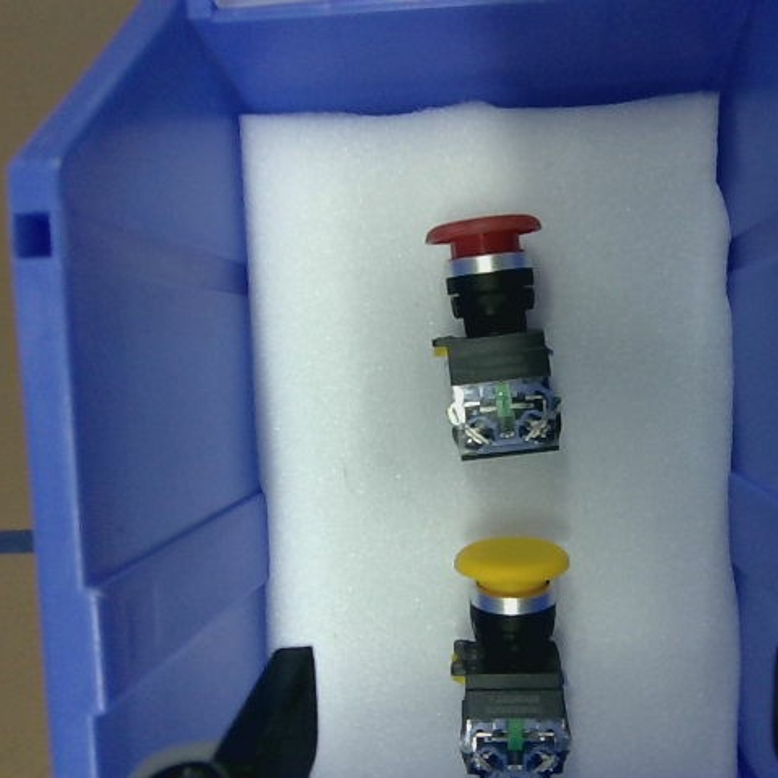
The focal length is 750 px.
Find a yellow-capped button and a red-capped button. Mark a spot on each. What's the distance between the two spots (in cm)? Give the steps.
Yellow-capped button: pixel (506, 566), depth ~ 24.9 cm
Red-capped button: pixel (477, 235), depth ~ 23.8 cm
Gap in the image plane ~ 10.8 cm
Depth gap = 24.9 - 23.8 = 1.1 cm
Straight-line distance = sqrt(gap in the image plane**2 + depth gap**2) = sqrt(10.8**2 + 1.1**2) = 10.9 cm
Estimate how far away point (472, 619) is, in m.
0.255
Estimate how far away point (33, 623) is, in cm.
31.0
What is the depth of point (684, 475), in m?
0.270
